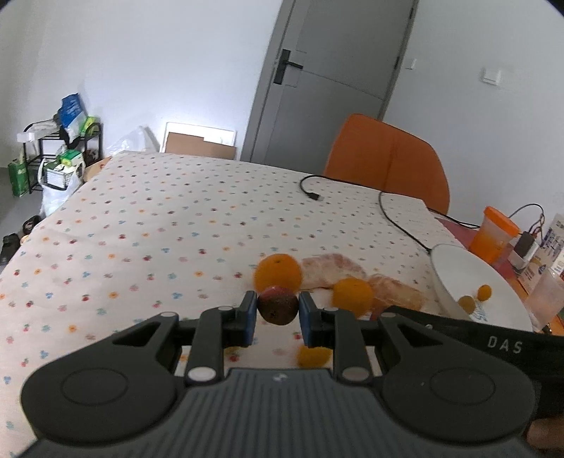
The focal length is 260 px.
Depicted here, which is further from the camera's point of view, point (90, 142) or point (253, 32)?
point (90, 142)

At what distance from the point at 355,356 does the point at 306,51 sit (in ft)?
5.571

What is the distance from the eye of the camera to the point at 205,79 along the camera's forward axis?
1.335 metres

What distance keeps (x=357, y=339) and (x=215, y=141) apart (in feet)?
5.452

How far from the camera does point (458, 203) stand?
0.993m

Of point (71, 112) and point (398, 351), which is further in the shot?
point (71, 112)

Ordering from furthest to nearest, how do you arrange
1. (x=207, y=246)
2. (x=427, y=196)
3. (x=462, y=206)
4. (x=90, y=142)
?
(x=90, y=142) → (x=462, y=206) → (x=427, y=196) → (x=207, y=246)

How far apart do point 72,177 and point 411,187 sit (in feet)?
5.284

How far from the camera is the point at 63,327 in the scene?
0.136 meters

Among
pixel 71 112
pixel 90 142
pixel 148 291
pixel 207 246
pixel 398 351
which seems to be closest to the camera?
pixel 398 351

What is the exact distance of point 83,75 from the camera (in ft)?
3.604

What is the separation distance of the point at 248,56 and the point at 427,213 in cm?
137.1

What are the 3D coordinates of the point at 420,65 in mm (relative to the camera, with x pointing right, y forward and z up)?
(866, 1194, 1053)

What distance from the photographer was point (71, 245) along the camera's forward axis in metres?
0.202

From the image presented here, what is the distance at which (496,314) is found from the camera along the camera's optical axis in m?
0.279

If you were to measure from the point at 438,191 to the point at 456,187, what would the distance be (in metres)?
0.403

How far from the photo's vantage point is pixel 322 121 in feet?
5.207

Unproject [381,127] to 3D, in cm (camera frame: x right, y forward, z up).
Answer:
(31.7, 73.0, 34.1)

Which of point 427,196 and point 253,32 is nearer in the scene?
point 427,196

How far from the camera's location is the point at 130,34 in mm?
1042

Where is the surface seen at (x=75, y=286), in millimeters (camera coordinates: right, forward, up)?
(-172, 168, -43)

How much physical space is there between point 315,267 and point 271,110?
149.0cm

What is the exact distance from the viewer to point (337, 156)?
66.1 centimetres
